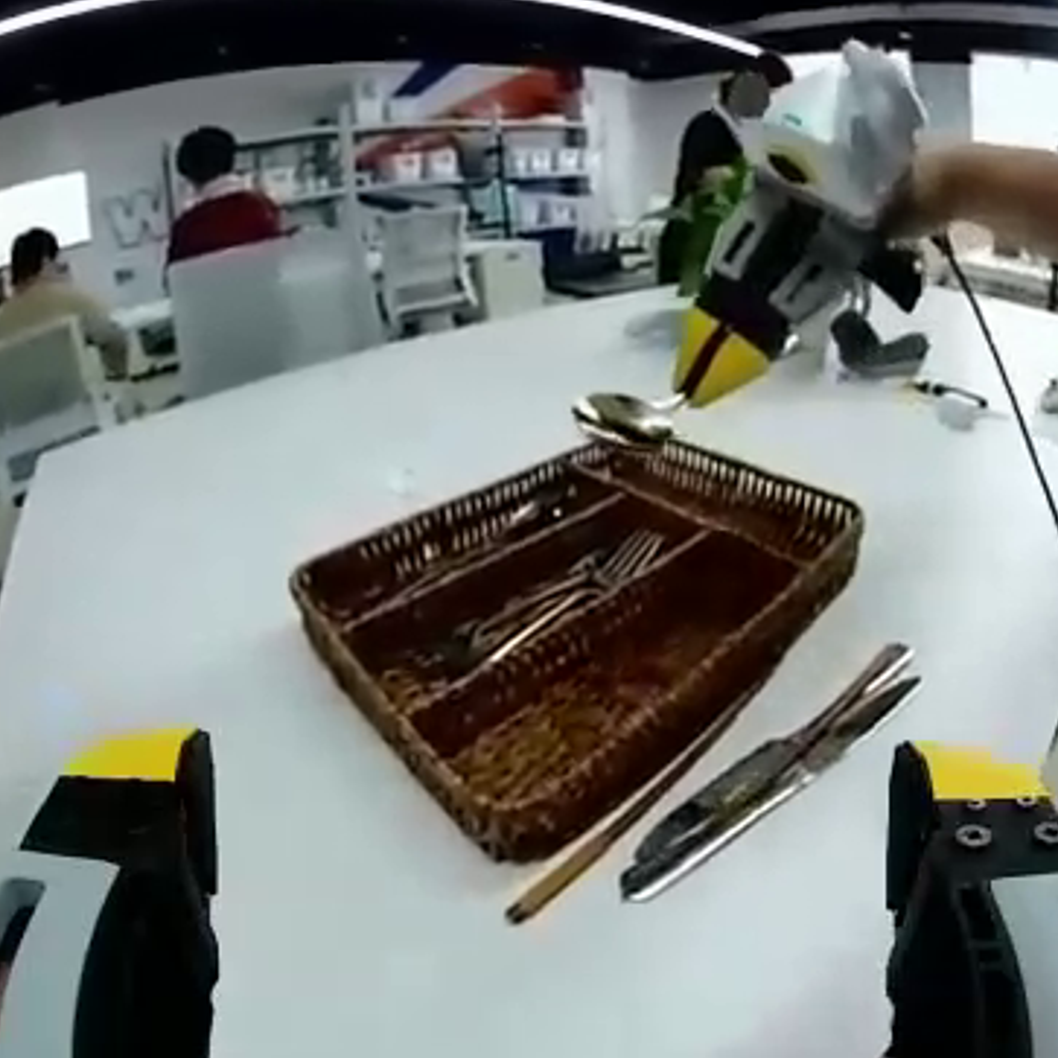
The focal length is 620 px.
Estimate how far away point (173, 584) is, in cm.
46.5
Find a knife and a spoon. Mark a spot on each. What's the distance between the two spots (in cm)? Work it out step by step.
Knife: at (651, 872), depth ~ 23.4 cm
Spoon: at (631, 421), depth ~ 29.3 cm
Difference across the image ~ 21.0 cm
Depth difference = 29.3 - 23.4 = 5.9 cm
Distance = sqrt(difference across the image**2 + depth difference**2) = sqrt(21.0**2 + 5.9**2) = 21.8 cm
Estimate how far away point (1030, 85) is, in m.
2.835
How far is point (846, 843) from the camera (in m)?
0.231
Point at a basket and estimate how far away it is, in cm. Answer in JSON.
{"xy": [529, 741], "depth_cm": 31.1}
